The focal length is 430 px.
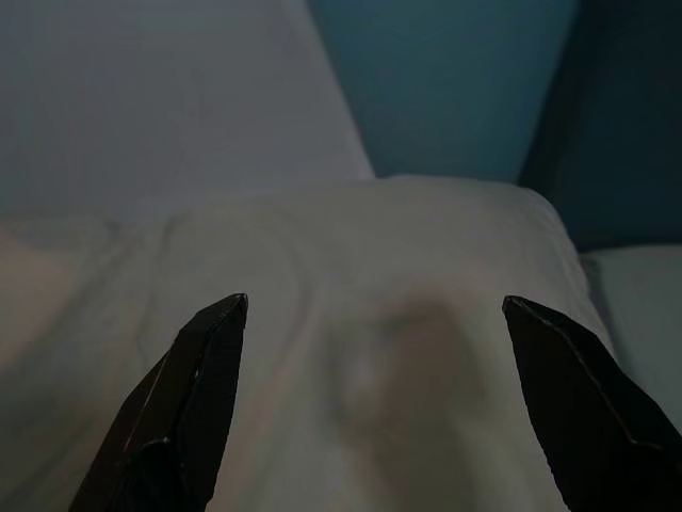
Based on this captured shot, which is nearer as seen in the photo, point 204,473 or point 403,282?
point 204,473

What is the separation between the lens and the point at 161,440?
0.07m

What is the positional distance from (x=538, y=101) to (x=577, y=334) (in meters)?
0.46

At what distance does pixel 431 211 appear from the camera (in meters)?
0.39

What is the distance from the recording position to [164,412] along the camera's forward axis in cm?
6.9

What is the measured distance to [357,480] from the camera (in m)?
0.26

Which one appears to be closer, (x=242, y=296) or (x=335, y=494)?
(x=242, y=296)

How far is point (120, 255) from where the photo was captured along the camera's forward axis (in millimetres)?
348

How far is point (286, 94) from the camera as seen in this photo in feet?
1.31

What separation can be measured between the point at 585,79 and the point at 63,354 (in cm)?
48.6

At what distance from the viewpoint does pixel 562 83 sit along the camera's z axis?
0.43 m

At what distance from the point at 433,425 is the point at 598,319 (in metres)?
0.15

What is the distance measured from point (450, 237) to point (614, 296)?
8.40 inches

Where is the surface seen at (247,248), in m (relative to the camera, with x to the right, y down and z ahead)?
(-0.077, -0.003, 0.359)

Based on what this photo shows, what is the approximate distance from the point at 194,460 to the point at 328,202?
340 mm

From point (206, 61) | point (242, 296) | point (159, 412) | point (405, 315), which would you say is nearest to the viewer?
point (159, 412)

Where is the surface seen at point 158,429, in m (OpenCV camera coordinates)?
(-0.028, 0.027, 0.066)

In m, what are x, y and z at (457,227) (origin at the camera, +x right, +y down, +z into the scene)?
(0.100, -0.020, 0.371)

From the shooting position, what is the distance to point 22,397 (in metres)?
0.28

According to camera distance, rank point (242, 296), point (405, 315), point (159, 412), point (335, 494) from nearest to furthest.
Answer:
point (159, 412), point (242, 296), point (335, 494), point (405, 315)

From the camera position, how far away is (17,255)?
1.137ft

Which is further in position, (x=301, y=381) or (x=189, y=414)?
(x=301, y=381)

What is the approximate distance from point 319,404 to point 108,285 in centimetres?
18.6
